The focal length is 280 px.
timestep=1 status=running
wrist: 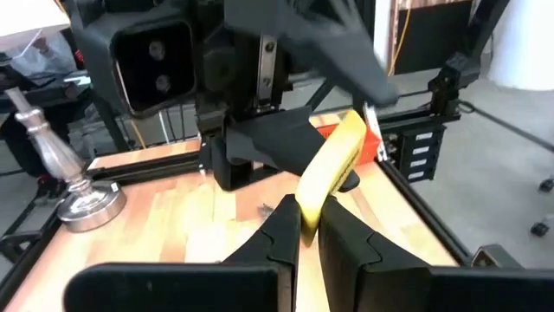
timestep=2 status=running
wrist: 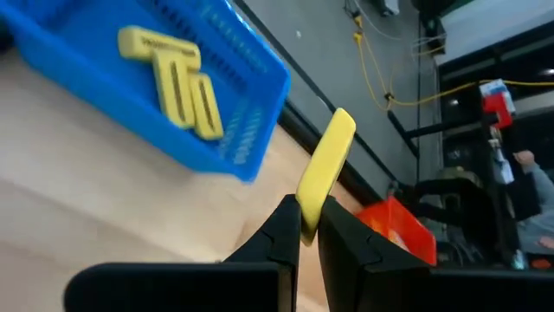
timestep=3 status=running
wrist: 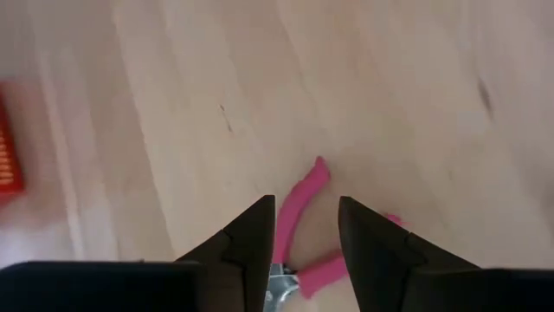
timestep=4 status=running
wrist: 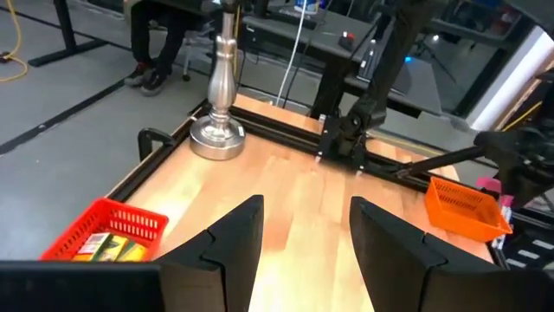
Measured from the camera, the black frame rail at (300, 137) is 75 centimetres away.
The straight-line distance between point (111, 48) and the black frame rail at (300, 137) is 302 centimetres.
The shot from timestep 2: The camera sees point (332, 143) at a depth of 11 centimetres.
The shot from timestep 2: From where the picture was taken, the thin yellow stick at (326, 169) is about 11 centimetres away.
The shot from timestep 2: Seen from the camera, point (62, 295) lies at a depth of 15 centimetres.
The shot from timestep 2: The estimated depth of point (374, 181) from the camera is 243 centimetres.
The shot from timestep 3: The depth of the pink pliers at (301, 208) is 18 centimetres.
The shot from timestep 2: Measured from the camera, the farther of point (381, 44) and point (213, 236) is point (381, 44).
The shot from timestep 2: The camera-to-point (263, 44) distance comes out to 22 centimetres.
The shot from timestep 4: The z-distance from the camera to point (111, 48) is 290 centimetres.
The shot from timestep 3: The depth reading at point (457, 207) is 17 centimetres.
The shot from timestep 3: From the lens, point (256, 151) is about 21 centimetres away.
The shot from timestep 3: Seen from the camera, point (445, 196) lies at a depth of 17 centimetres.
